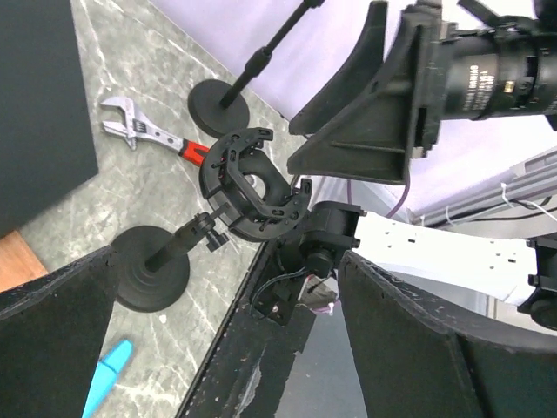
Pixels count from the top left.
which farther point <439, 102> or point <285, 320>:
Point <285, 320>.
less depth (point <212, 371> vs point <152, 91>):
Point <212, 371>.
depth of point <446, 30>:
21.9 cm.
